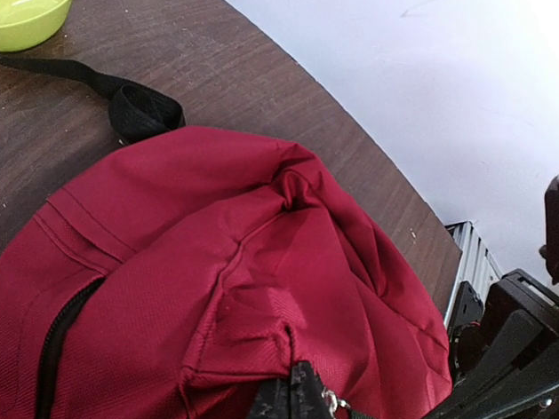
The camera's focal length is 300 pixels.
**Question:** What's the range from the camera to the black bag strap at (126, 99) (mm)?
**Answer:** 191 mm

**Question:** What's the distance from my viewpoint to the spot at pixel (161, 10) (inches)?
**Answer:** 11.3 in

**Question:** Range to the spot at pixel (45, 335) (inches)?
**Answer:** 3.4 in

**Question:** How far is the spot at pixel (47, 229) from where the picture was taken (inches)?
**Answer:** 4.3 in

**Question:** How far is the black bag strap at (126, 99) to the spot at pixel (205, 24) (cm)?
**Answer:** 18.8 cm

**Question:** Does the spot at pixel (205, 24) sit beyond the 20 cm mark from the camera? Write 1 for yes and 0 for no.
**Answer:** 1

